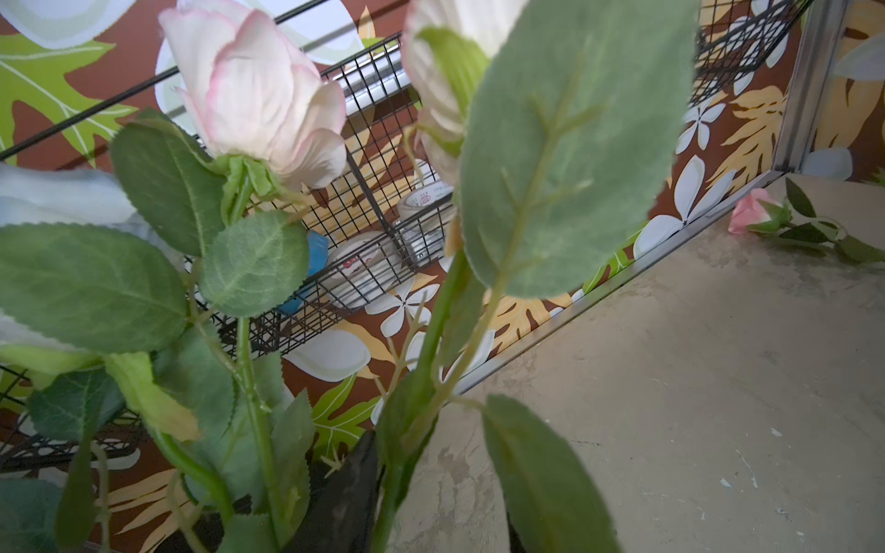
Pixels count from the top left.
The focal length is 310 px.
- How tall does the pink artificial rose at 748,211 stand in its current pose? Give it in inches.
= 2.2
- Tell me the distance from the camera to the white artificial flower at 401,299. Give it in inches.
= 15.8
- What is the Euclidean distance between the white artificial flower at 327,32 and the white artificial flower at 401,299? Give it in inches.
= 10.5
